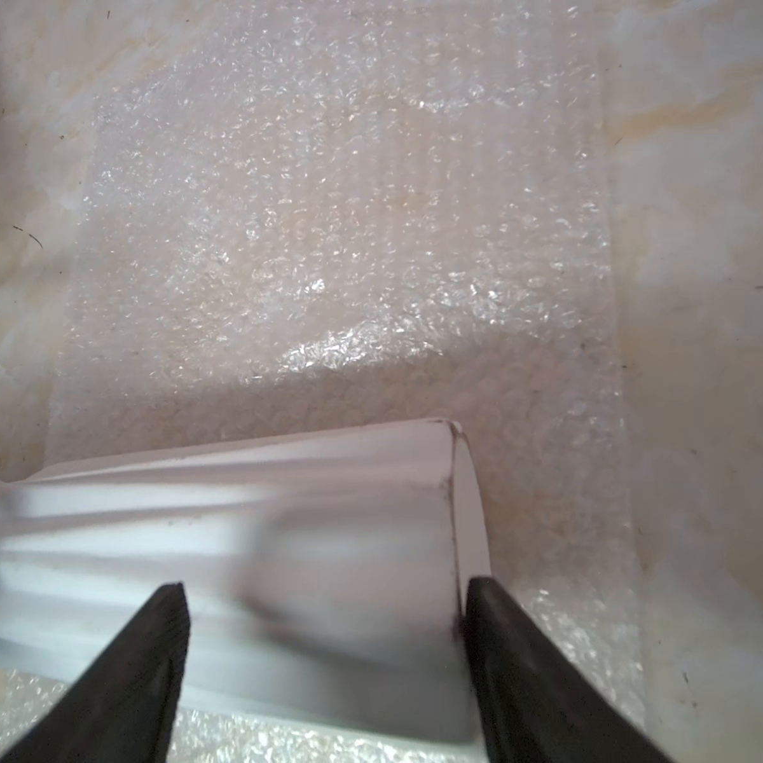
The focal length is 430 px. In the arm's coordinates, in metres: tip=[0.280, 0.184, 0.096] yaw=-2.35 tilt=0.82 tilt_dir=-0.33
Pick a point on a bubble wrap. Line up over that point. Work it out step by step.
Bubble wrap: pixel (344, 250)
Where the gripper would land: (415, 564)
Gap right in the picture ≈ -0.027 m
Gap up in the picture ≈ 0.134 m
Picture right, in the arm's axes = (cos(yaw), sin(yaw)) = (cos(-2.35), sin(-2.35)) = (-0.703, -0.711)
Picture up, in the arm's axes = (-sin(yaw), cos(yaw)) = (0.711, -0.703)
Move = gap right · picture right + gap up · picture up = -0.027 · (-0.703, -0.711) + 0.134 · (0.711, -0.703) = (0.114, -0.075) m
Target = tip + move = (0.280, 0.184) + (0.114, -0.075) = (0.394, 0.109) m
Distance to move = √(0.114² + (-0.075)²) = 0.136 m
Already lined up (within 0.02 m)? 0.136 ≥ 0.02, so no
